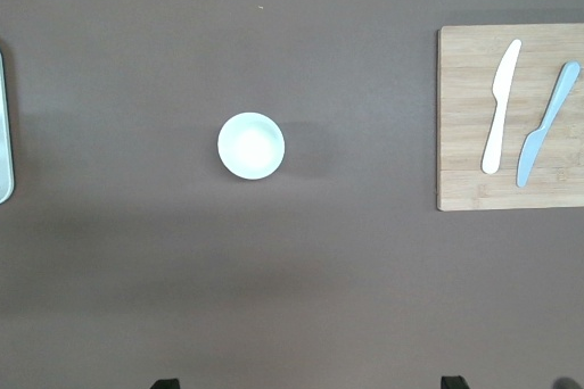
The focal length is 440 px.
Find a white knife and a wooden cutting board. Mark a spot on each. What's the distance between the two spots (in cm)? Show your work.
White knife: at (504, 73), depth ≈ 56.4 cm
Wooden cutting board: at (581, 171), depth ≈ 59.4 cm
Offset in the image plane ≈ 16.8 cm
Depth offset = 59.4 − 56.4 = 3.0 cm
Distance = √(offset in the image plane² + depth offset²) = √(16.8² + 3.0²) = 17.1 cm
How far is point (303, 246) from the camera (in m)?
0.607
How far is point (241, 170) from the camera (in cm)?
51.7
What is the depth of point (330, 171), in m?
0.593
